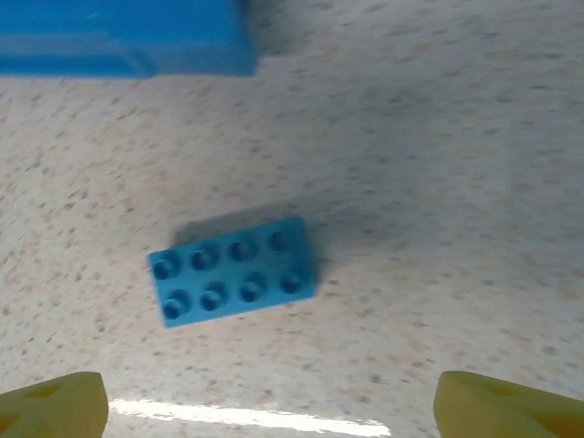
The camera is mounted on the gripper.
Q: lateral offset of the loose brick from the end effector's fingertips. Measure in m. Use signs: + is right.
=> -0.013
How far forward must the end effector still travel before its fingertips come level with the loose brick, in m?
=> 0.065
